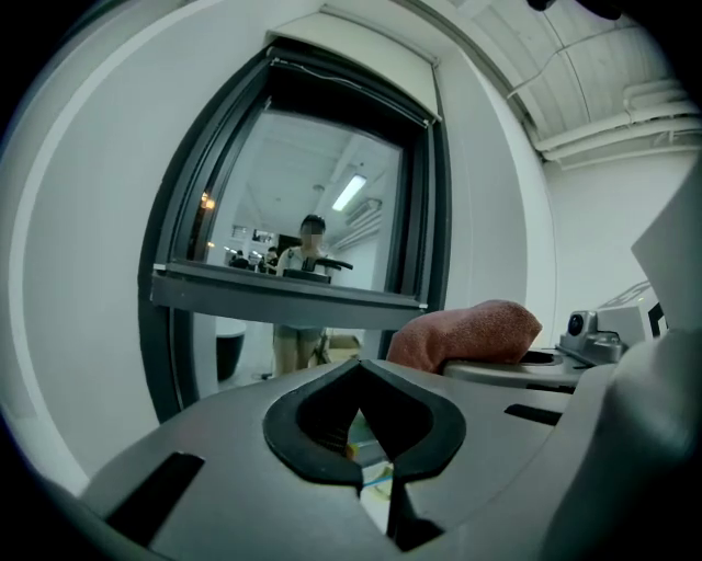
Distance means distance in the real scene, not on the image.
| pixel (235,309)–pixel (235,285) distance | 2 inches. |
| nearest to cam (pixel (343,313)|pixel (235,285)) | Pixel (235,285). |
| pixel (365,130) or pixel (418,222) farther away | Pixel (365,130). |
| front-most of pixel (235,309), pixel (409,288) | Pixel (235,309). |
| pixel (258,295) camera range | 13 inches. |
| distance pixel (258,295) to pixel (343,313) | 8 inches. |
